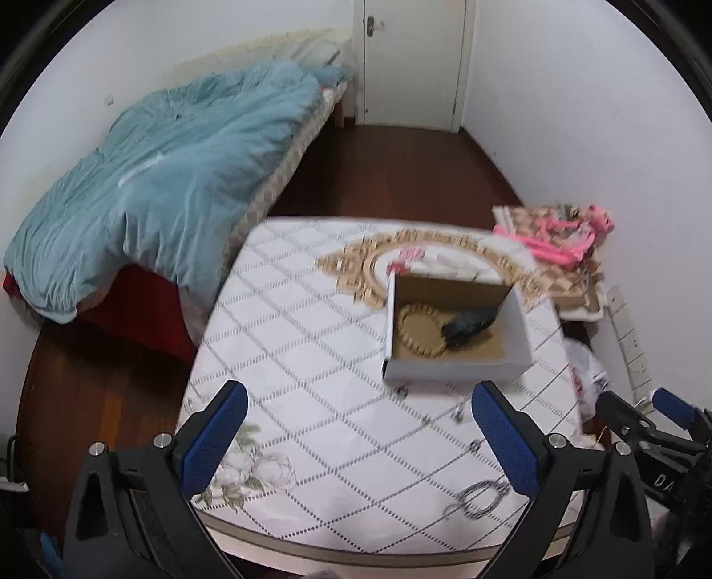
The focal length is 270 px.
From the camera, the spot at (508, 252) is more distant than the spot at (392, 381) by 5.5 in.
The spot at (142, 429) and the spot at (392, 381) are 36.9 in apart.
The extra depth of the spot at (142, 429) over the spot at (287, 225) is 6.1 in.
